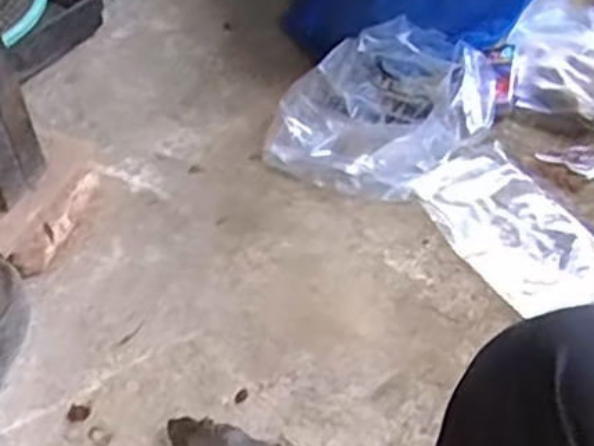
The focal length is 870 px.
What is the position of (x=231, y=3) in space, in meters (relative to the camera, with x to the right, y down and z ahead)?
(-0.079, -0.268, 1.049)

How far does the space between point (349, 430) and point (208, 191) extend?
11.03 inches

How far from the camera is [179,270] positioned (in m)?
0.799

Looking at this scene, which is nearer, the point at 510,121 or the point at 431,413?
the point at 431,413

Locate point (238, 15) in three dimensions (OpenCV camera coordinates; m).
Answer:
(-0.071, -0.254, 1.055)

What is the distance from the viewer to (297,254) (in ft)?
2.613

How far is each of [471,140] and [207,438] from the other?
1.292 feet

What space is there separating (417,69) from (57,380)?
466 millimetres

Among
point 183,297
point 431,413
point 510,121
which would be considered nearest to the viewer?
point 431,413

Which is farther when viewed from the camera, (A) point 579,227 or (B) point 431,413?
(A) point 579,227

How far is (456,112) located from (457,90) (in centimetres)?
2.3

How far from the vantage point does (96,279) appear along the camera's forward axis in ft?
2.586

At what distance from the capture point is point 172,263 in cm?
80.4

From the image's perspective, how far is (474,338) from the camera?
0.736 m

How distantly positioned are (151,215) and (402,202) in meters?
0.239

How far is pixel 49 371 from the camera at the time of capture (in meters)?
0.730

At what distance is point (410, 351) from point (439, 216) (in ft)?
0.469

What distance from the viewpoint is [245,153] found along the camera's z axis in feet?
2.903

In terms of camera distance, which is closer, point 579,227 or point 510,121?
point 579,227

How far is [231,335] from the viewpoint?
757 mm

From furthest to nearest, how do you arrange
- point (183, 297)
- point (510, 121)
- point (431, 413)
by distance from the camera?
point (510, 121)
point (183, 297)
point (431, 413)

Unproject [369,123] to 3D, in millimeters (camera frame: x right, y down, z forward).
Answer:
(74, -102, 886)

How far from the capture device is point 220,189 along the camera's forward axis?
0.856 meters
